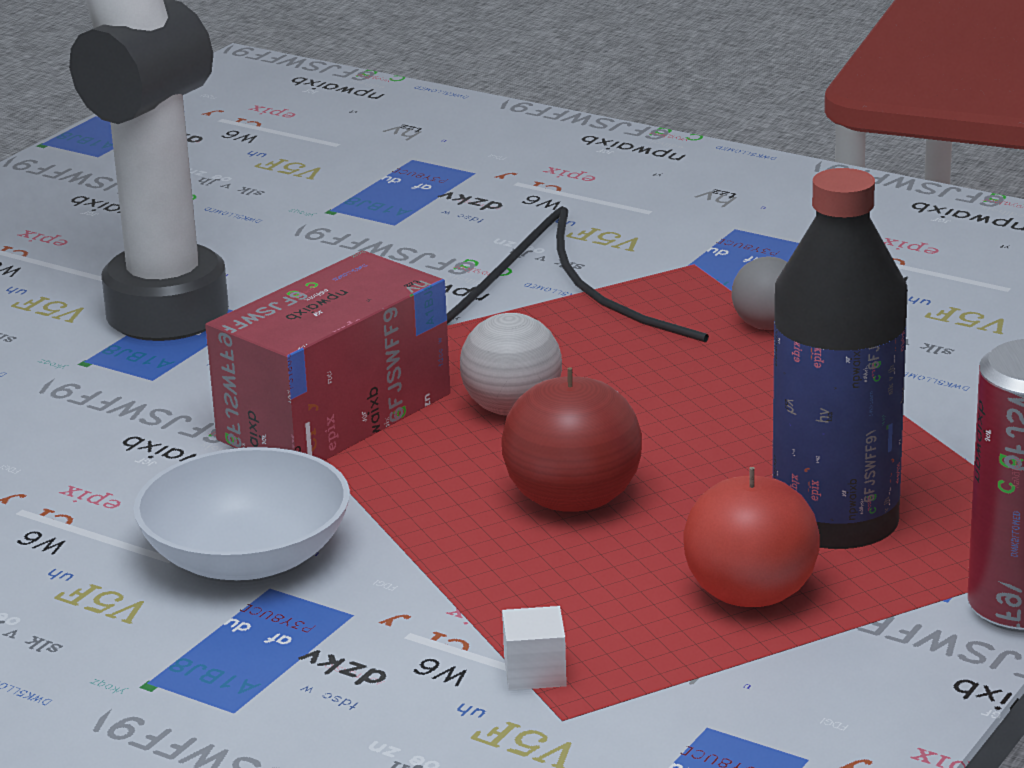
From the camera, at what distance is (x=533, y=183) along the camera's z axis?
178.8 centimetres

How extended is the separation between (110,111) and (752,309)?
0.39 m

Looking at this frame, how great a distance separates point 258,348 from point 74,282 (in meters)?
0.29

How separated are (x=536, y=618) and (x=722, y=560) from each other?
9.5cm

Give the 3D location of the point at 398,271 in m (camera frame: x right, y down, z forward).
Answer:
(-0.063, -0.063, 1.498)

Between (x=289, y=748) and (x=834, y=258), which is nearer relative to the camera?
(x=289, y=748)

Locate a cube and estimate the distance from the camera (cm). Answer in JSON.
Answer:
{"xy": [534, 648], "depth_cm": 124.5}

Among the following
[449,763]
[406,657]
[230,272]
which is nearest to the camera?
[449,763]

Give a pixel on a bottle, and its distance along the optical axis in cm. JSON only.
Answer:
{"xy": [841, 367], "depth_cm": 131.0}

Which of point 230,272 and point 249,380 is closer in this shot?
point 249,380

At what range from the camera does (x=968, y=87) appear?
2.50 meters

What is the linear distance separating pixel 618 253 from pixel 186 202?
10.98 inches

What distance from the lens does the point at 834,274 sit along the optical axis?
1.30 meters

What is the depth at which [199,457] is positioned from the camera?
4.593 feet

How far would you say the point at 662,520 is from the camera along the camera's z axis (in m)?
1.39

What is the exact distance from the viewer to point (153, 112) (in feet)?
5.06

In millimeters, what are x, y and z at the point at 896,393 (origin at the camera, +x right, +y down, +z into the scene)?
(190, 5, 1332)

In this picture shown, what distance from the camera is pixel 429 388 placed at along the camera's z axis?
1506 millimetres

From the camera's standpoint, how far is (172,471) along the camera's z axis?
1.39 meters
